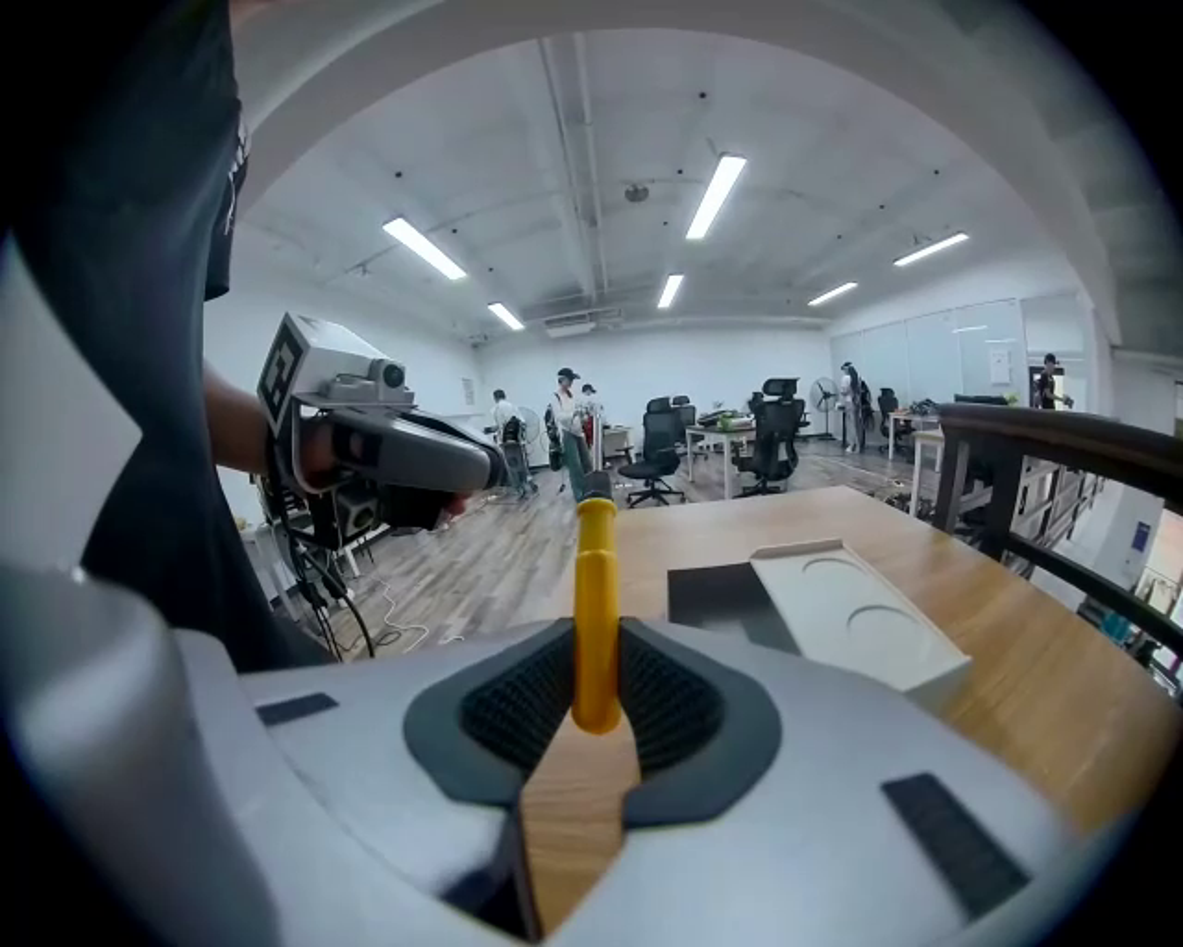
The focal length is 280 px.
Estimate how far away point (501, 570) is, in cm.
204.5
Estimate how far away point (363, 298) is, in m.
2.56
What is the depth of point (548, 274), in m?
3.76
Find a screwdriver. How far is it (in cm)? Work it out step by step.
Pixel: (594, 611)
Endpoints: (573, 616), (620, 616)
Apparent size = 620 - 573 = 47 px
Actual size: about 2.0 cm
Depth = focal length * actual size / apparent size = 280 * 2.0 / 47 = 11.9 cm
